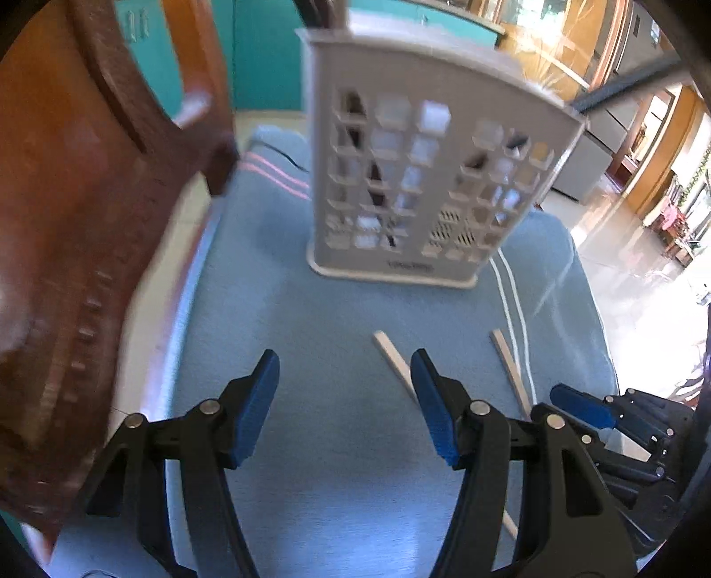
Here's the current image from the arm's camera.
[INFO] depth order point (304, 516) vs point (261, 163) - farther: point (261, 163)
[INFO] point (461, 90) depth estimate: 0.081 m
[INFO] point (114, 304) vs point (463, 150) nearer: point (114, 304)
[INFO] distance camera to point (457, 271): 0.188 m
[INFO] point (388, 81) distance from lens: 0.082 m
